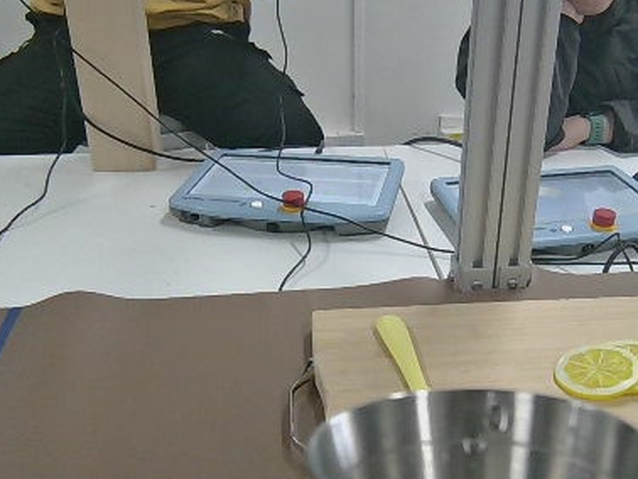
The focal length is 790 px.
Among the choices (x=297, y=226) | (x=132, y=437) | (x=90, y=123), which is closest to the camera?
(x=132, y=437)

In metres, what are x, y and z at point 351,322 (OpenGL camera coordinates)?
(0.025, -0.064, -0.597)

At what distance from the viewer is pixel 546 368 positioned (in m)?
0.538

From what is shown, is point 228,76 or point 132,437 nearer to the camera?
point 132,437

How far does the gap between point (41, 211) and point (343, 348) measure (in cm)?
68.8

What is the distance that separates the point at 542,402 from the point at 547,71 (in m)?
0.503

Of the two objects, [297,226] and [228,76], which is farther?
[228,76]

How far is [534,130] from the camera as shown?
2.000 feet

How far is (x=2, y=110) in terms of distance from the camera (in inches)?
55.15

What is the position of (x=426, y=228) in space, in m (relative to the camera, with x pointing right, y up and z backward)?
(0.144, 0.015, -1.048)

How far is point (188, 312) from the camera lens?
656mm

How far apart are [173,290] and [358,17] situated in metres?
1.757

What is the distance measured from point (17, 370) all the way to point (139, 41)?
0.714 m

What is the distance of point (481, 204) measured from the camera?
0.632 meters

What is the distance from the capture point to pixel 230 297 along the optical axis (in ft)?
2.220

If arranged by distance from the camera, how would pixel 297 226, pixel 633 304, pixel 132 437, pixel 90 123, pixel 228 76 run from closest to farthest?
pixel 132 437 < pixel 633 304 < pixel 297 226 < pixel 90 123 < pixel 228 76

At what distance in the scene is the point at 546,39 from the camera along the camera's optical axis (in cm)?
58.0

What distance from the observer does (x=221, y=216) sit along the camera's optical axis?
1.039 m

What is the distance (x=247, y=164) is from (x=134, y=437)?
0.709m

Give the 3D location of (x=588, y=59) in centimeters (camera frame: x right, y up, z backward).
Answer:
(47.9, 32.1, -137.7)

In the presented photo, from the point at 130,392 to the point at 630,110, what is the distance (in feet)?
3.459

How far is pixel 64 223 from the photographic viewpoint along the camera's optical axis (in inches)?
42.69
